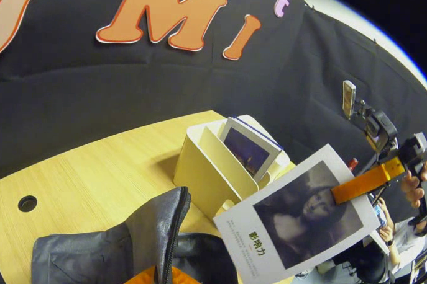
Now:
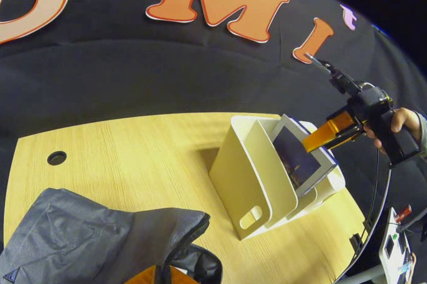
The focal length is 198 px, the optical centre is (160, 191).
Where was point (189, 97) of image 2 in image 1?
[133, 115]
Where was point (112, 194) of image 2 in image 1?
[97, 224]
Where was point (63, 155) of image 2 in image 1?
[32, 199]
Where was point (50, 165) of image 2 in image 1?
[23, 212]
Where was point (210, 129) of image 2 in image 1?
[160, 140]
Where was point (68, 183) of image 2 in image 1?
[51, 226]
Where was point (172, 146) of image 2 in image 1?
[132, 164]
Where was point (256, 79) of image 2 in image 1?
[190, 85]
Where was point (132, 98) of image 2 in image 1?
[82, 127]
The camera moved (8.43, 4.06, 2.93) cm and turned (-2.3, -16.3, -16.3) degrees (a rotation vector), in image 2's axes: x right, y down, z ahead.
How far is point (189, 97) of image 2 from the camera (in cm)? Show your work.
Same point in image 1: (133, 115)
Lens distortion: too large to triangulate
Depth by eye ≈ 60.4 cm
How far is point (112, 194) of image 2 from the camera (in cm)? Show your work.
Same point in image 1: (97, 224)
Lens distortion: too large to triangulate
Depth by eye ≈ 46.8 cm
